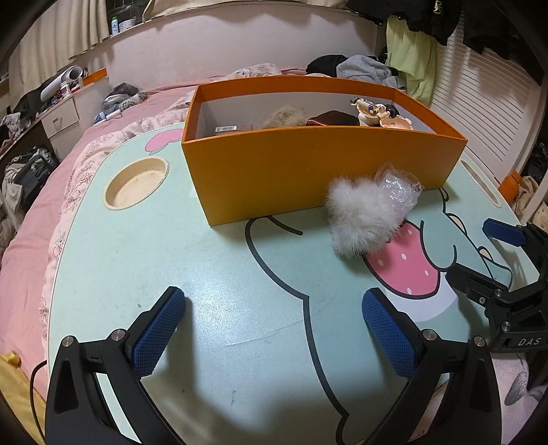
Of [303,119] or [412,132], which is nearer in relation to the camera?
[412,132]

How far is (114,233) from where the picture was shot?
0.457 feet

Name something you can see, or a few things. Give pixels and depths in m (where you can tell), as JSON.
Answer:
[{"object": "clear bubble-wrap packet", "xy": [399, 190]}, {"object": "mint cartoon lap table", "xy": [223, 274], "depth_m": 0.122}, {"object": "orange box", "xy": [319, 171], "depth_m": 0.123}, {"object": "pink bed", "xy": [31, 246]}, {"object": "figurine", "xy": [373, 111], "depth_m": 0.165}]

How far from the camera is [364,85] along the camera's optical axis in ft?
0.618

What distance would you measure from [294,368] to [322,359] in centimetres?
1.6

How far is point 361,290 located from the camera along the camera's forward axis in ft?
0.376

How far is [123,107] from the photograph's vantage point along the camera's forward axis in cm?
89.2

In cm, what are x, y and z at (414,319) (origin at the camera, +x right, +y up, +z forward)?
(8.8, -5.6, 10.0)

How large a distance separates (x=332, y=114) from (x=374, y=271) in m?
0.111

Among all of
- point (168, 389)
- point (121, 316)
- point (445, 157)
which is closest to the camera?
point (168, 389)

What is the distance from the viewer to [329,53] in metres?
0.969

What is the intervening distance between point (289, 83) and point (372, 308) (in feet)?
0.693

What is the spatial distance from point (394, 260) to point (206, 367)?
13.4 cm

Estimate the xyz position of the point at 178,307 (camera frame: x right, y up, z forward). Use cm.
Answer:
(-5.0, -4.2, 10.0)

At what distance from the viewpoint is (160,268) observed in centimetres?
12.3

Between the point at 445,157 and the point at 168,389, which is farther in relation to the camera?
the point at 445,157

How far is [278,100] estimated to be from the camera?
0.622 ft

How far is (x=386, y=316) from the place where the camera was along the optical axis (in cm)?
7.9
